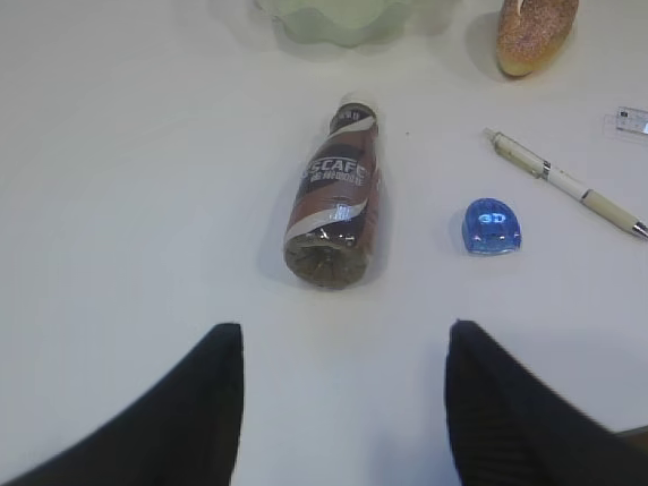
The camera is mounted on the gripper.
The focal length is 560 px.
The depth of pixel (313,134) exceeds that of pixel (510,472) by 375 millimeters.
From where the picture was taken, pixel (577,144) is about 442 millimeters away.
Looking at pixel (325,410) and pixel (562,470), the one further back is pixel (325,410).
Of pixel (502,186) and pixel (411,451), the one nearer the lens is pixel (411,451).
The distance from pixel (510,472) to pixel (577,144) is 414 millimeters.
